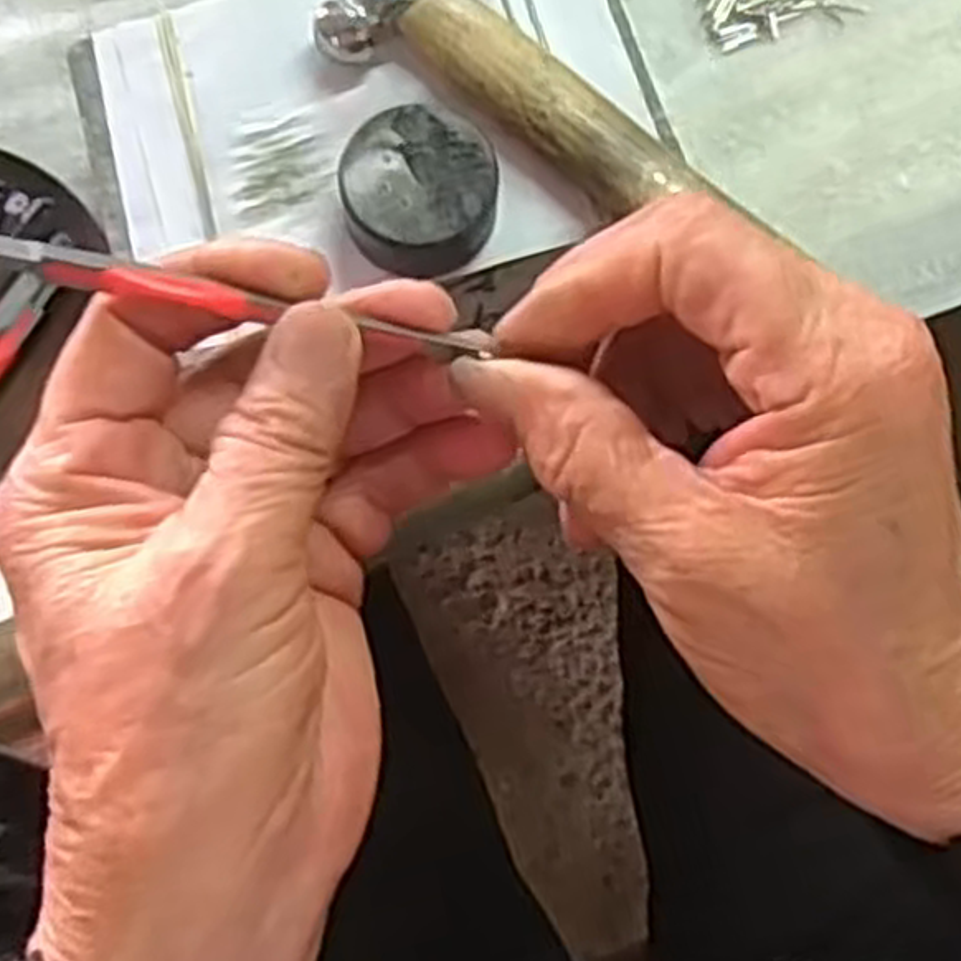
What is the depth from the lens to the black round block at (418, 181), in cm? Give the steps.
Edge pixels: (418, 102), (418, 279)
True size across the line of sight ≈ 4.3 cm
Size in pixels = 279 − 102 = 177 px
Focal length ≈ 1250 px
Depth = focal length × true size ÷ size in pixels = 1250 × 4.3 ÷ 177 = 30.4 cm
